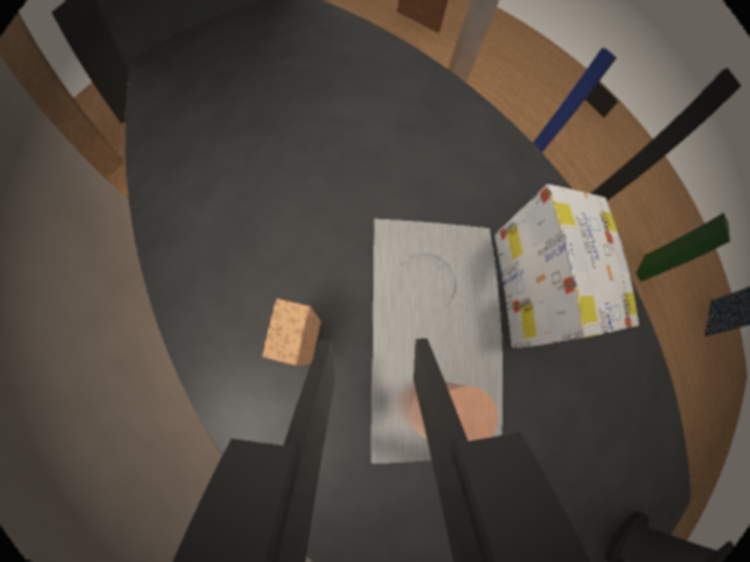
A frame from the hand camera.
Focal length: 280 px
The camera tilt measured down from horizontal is 73°.
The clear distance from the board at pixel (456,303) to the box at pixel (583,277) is 1.1 centimeters.
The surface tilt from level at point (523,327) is 90°.
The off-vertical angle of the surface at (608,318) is 90°.
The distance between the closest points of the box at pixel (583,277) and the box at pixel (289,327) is 17.0 centimeters.
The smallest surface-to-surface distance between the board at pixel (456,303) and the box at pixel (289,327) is 4.2 centimeters.
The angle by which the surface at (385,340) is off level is 0°.
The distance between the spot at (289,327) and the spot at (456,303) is 13.8 centimeters.
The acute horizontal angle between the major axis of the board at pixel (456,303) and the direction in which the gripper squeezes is 88°.
